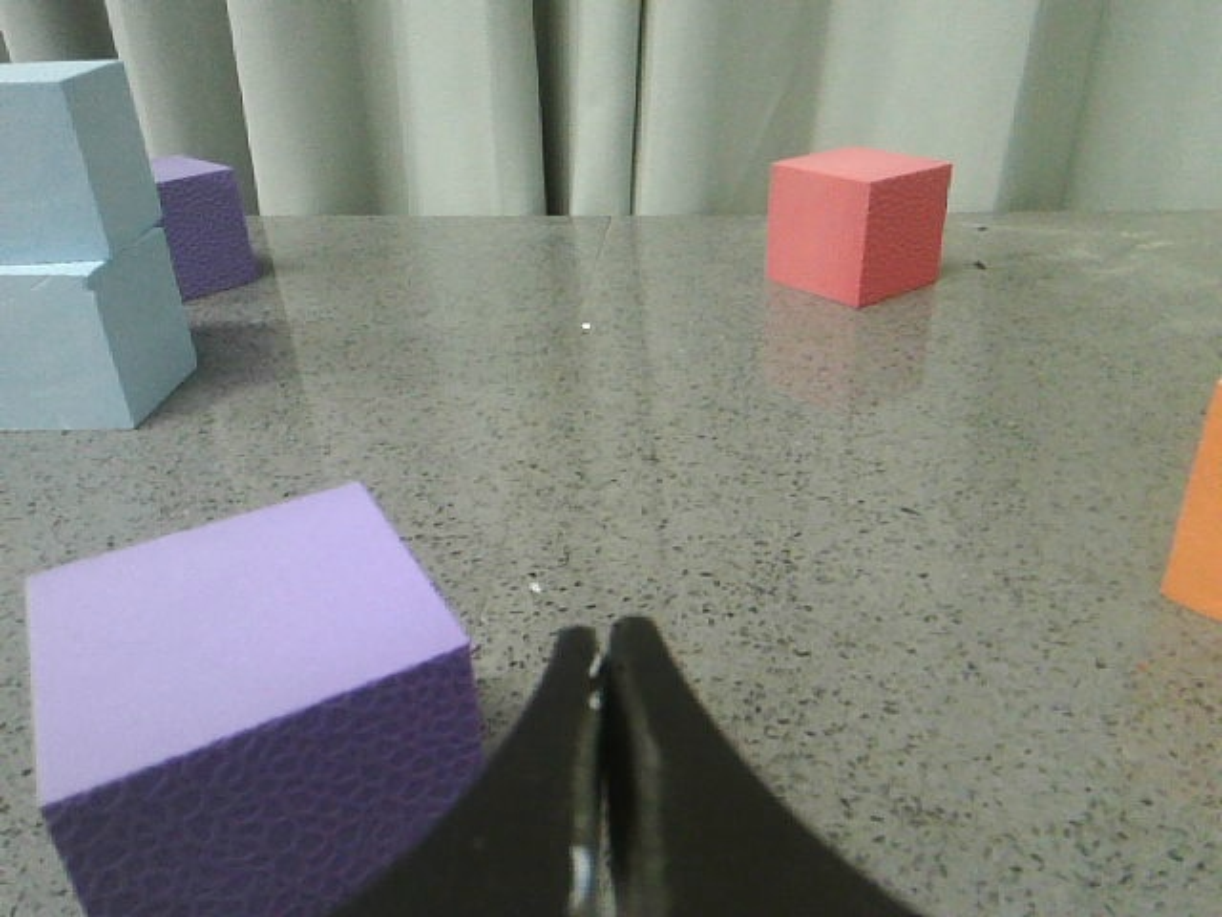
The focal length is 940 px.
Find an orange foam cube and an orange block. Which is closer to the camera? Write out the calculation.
Orange foam cube: pixel (854, 211), depth ≈ 43.2 cm
Orange block: pixel (1194, 568), depth ≈ 24.0 cm
Depths: 24.0 < 43.2
Closer to the camera: orange block
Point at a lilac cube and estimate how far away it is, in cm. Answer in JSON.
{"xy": [256, 707], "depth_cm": 13.7}
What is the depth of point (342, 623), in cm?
15.3
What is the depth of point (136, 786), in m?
0.128
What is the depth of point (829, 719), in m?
0.213
